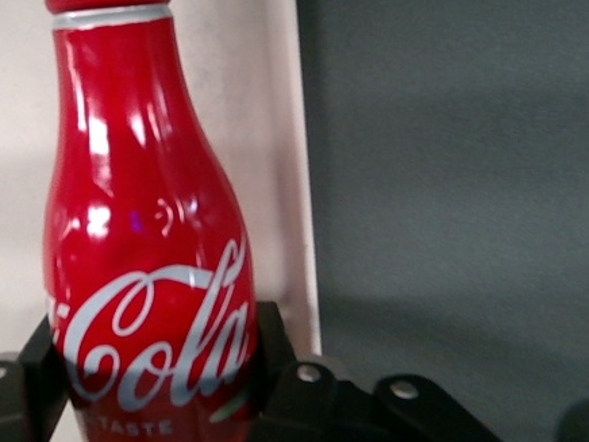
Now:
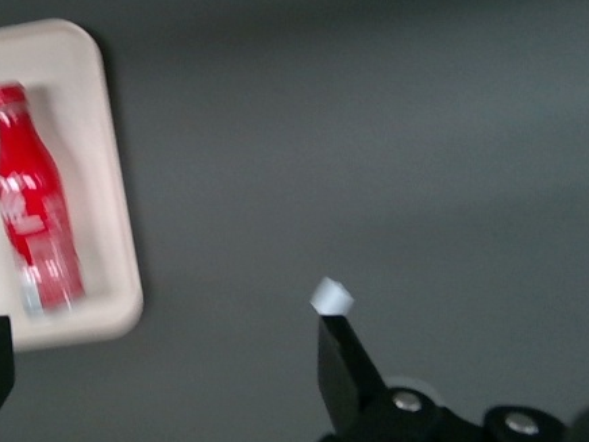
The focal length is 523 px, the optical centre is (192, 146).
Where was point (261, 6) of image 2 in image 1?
out of view
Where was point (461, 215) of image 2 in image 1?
out of view
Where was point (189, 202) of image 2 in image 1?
[503, 330]
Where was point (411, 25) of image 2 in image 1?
out of view
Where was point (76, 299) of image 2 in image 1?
out of view
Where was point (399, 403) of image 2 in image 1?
on the gripper
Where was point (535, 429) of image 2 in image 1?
on the gripper
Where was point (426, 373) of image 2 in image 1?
out of view
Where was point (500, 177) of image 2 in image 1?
out of view
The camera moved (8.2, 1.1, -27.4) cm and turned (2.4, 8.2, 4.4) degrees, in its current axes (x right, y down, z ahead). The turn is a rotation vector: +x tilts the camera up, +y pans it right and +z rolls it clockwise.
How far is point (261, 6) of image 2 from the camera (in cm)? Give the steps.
Match in image 1: out of view, so can't triangulate
Estimated depth ≈ 43.8 cm
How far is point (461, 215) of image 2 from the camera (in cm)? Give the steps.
Match in image 1: out of view, so can't triangulate
Estimated depth ≈ 44.4 cm
